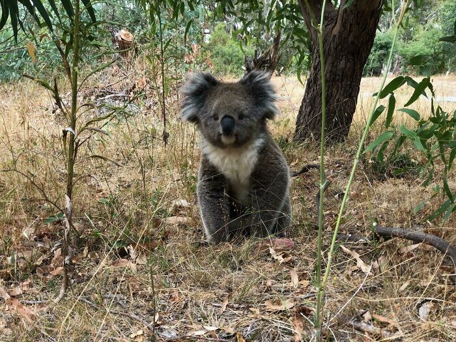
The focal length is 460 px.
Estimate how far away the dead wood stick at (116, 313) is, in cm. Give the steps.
Endpoints: (77, 297), (155, 328)
Real size ≈ 39.4 cm
Size in pixels = sqrt((155 - 77)^2 + (328 - 297)^2) = 84 px
Depth = focal length * real size / size in pixels = 460 * 39.4 / 84 = 215.8 cm
